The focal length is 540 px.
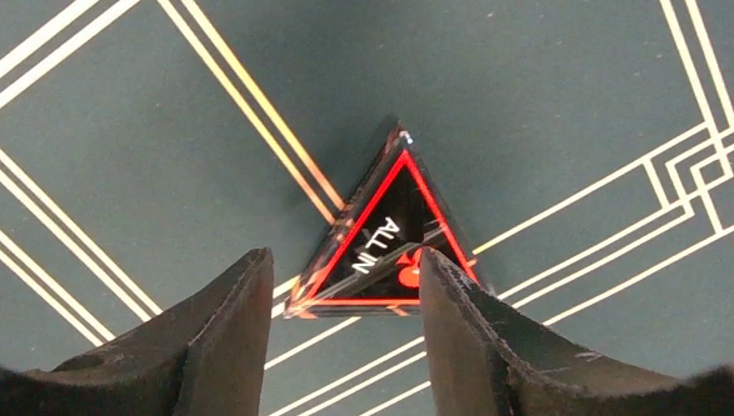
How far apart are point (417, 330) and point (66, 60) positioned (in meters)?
0.134

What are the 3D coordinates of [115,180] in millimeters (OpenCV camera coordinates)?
(-73, -8, 155)

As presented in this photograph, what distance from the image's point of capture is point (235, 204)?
161mm

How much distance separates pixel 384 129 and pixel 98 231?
92mm

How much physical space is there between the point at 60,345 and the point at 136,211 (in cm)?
6.1

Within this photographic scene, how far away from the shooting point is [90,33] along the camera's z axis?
136 millimetres

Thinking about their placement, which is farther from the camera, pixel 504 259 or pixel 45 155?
pixel 504 259

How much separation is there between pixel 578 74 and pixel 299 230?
0.301 feet

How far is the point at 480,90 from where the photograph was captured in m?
0.150

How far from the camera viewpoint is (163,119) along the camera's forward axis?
5.83 inches

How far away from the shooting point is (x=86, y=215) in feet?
0.523

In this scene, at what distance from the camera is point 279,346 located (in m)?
0.186

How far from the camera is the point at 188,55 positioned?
141 millimetres

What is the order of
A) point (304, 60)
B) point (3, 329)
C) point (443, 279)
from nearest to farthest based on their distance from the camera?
1. point (443, 279)
2. point (304, 60)
3. point (3, 329)

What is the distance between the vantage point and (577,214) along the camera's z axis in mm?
170

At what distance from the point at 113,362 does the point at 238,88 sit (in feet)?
0.298

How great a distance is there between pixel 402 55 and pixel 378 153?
2.8cm

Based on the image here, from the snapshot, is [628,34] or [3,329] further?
[3,329]

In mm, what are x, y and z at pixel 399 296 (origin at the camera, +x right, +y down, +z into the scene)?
(10, 28, 172)

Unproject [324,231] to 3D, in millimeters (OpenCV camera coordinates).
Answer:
(-13, 7, 167)

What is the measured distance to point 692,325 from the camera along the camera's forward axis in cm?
19.3

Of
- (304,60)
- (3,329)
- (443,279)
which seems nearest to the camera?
(443,279)

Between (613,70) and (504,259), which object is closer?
(613,70)
